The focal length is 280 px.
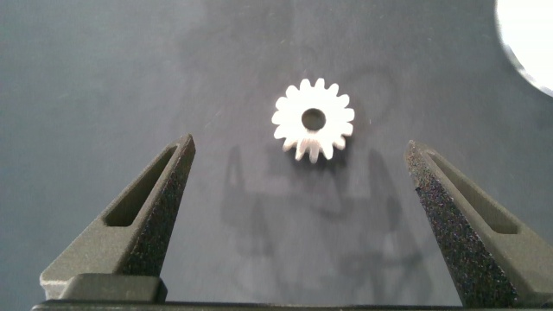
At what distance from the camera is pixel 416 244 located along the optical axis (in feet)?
0.667

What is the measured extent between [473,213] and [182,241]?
0.194 m

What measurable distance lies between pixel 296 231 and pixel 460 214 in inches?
5.43

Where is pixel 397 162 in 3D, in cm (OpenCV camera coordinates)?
(8.7, 0.5, 20.2)

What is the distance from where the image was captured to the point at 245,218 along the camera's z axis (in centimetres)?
21.3

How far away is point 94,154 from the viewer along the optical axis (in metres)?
0.219

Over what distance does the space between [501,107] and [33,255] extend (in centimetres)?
37.6

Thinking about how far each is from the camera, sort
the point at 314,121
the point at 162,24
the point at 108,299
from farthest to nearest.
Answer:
the point at 162,24, the point at 314,121, the point at 108,299

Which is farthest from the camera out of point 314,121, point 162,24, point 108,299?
point 162,24

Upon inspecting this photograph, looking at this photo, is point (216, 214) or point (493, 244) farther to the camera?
point (216, 214)

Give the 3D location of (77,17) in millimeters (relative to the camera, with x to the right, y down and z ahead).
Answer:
(-154, -107, 215)

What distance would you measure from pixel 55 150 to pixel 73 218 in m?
0.056

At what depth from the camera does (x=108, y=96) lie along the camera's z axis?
21.6 centimetres

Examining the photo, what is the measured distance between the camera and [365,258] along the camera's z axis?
0.207 meters

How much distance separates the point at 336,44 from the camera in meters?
0.200

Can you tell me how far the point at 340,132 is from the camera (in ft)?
0.561

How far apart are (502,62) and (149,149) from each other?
0.863 ft

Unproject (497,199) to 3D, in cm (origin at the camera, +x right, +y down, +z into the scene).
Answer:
(15.7, 3.2, 19.7)

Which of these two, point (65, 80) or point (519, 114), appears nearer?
point (519, 114)

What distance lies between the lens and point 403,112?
199 mm

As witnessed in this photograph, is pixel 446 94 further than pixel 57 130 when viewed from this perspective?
No

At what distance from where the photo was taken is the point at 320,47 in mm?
201

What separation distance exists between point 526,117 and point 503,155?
0.031 meters
